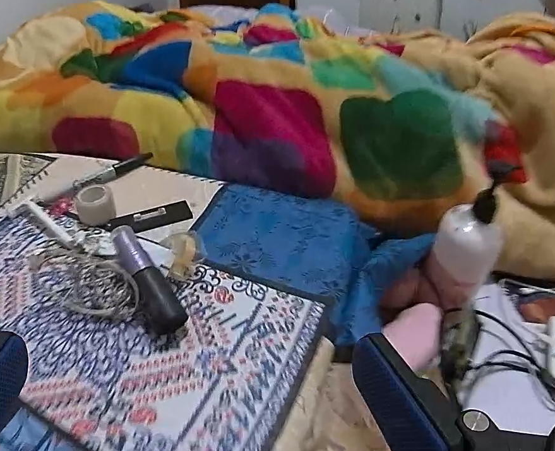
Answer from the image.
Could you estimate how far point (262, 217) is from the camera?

353 millimetres

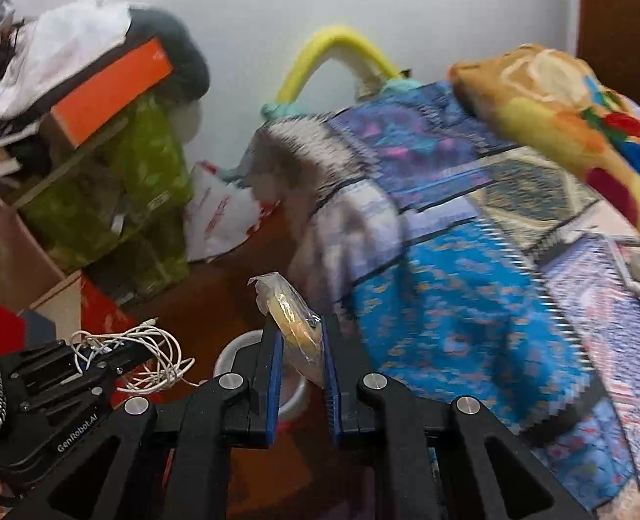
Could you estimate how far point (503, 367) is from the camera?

258 millimetres

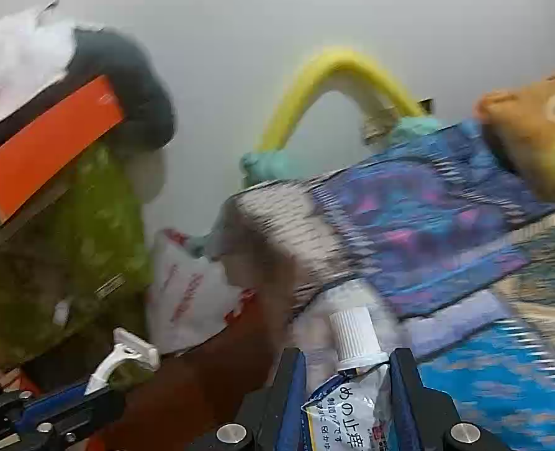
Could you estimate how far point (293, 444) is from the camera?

81 millimetres

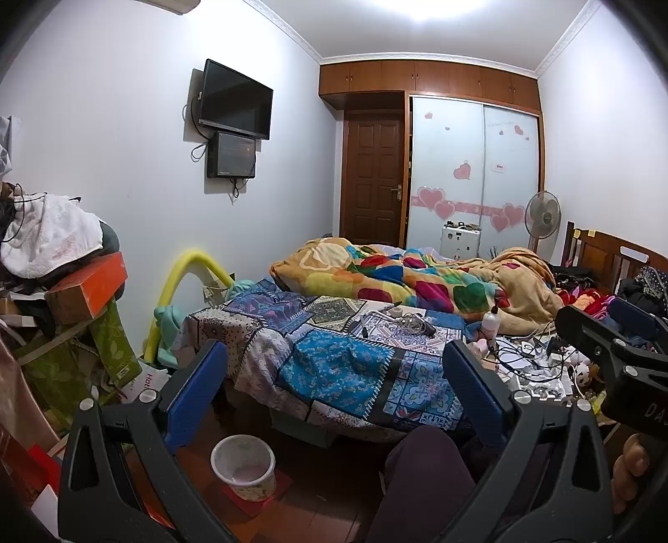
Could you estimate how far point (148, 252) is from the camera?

1042 millimetres

